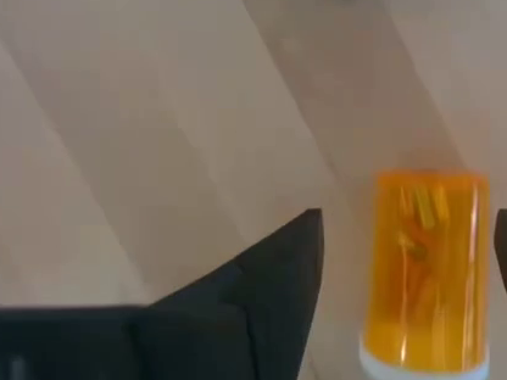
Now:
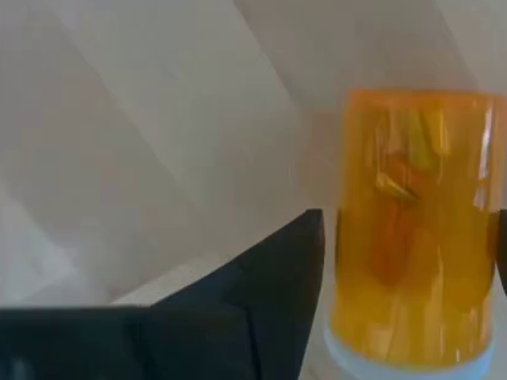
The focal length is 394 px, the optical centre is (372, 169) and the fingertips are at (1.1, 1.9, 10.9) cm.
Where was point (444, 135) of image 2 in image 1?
[444, 204]
